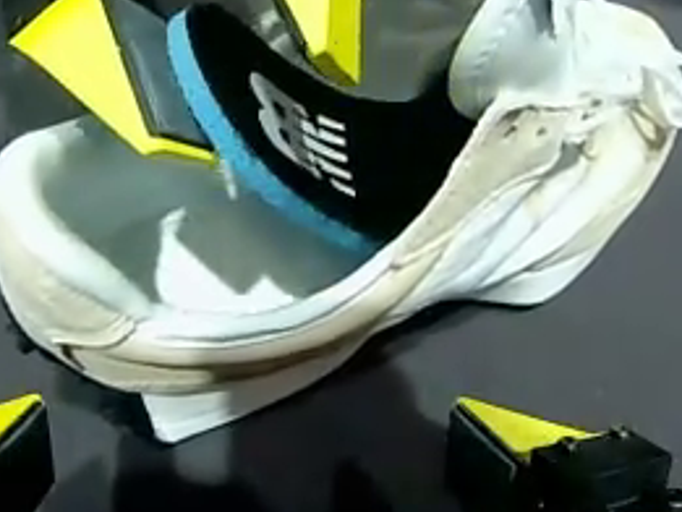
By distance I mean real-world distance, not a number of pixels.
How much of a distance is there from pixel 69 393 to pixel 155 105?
0.493 ft

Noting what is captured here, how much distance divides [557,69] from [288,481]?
159 millimetres

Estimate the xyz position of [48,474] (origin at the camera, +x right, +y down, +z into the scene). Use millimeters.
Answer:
(-58, 46, 95)

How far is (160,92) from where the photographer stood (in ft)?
0.28

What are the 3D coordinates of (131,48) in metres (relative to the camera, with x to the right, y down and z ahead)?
(-0.035, -0.035, 0.084)

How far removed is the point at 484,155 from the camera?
0.12 m

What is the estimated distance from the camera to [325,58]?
0.251 ft

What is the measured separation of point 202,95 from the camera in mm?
87

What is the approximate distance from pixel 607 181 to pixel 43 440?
7.57 inches

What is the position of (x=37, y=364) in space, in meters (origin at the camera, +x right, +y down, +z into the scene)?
(-0.117, 0.045, 0.190)

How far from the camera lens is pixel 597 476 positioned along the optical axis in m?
0.07

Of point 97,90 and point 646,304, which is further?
point 646,304

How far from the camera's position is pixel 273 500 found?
0.609ft

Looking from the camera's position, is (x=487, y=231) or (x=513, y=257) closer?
(x=487, y=231)

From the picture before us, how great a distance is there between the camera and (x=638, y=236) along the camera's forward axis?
240mm

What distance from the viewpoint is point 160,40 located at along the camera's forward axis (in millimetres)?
92

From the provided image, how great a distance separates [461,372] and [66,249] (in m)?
0.16

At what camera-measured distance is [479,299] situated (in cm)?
21.4

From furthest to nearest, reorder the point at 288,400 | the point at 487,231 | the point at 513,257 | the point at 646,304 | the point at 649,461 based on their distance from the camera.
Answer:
the point at 646,304 → the point at 288,400 → the point at 513,257 → the point at 487,231 → the point at 649,461

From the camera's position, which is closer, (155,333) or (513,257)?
(155,333)

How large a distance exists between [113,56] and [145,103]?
0.40 inches

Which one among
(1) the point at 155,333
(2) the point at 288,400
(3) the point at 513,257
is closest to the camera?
(1) the point at 155,333

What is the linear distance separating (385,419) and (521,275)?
0.07 meters
